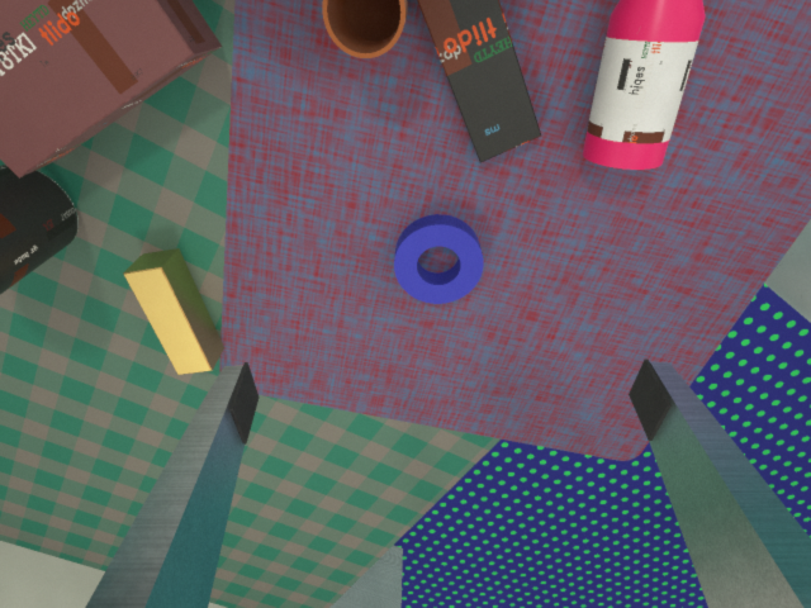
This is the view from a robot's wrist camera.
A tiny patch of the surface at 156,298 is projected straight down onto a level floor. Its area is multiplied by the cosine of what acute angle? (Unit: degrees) 0°
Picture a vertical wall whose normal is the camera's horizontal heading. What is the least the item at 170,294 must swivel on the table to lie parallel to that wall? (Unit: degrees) 80°
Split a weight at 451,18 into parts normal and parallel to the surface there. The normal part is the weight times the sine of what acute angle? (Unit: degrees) 90°
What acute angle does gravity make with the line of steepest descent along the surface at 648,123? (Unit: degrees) 89°
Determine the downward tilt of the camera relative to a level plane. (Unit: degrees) 58°
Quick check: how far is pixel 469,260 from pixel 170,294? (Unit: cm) 22.0 cm
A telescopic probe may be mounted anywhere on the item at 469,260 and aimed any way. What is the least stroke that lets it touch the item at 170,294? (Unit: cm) 16.1 cm
